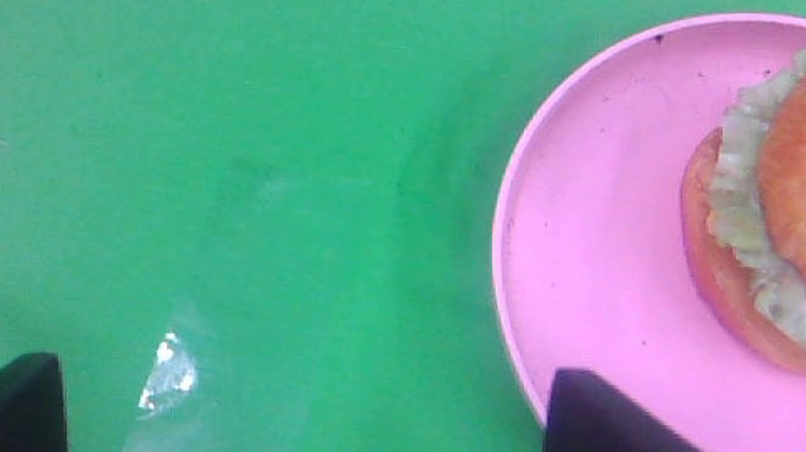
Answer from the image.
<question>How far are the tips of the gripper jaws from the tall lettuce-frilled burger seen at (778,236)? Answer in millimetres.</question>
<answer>189mm</answer>
